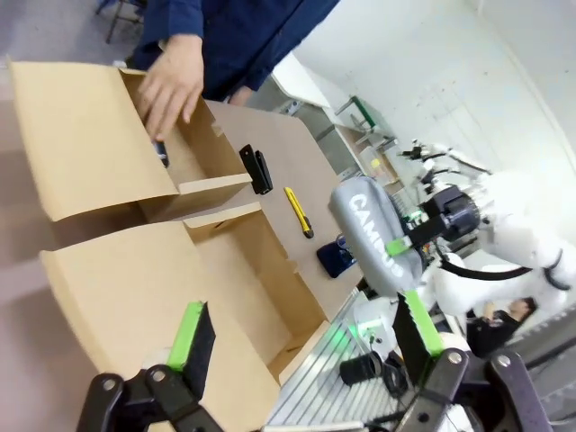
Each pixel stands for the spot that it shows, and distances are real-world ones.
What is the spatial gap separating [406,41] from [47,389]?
3865 mm

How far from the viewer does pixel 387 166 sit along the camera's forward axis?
2.213 meters

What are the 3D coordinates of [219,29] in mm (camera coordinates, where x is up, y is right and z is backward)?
(451, -162, -667)

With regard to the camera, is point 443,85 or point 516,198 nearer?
point 516,198

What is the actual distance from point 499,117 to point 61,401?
3.765m

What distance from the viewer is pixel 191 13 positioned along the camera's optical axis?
452 millimetres

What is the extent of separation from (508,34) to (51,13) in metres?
3.964

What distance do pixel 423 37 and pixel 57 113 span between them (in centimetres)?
370.1

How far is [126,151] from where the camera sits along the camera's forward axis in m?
0.370

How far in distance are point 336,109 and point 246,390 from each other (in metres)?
2.287

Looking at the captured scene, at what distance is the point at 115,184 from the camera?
33.3 centimetres

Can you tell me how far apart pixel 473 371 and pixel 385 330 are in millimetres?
993

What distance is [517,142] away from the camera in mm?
2752

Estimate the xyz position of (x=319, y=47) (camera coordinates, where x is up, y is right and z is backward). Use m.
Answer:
(1.529, 0.276, -2.596)

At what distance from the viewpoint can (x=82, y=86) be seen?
0.347 m

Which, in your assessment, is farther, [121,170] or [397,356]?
[397,356]

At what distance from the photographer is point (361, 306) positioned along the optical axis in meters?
1.057

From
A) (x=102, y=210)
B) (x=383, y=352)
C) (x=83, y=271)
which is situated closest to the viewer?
(x=83, y=271)

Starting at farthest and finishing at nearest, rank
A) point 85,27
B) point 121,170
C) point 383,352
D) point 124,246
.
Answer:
1. point 85,27
2. point 383,352
3. point 121,170
4. point 124,246

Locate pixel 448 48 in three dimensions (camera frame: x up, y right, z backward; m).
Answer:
(1.859, 1.733, -2.877)

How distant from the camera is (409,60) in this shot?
3.099 m

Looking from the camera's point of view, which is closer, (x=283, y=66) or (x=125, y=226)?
(x=125, y=226)

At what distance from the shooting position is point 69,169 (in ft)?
0.938
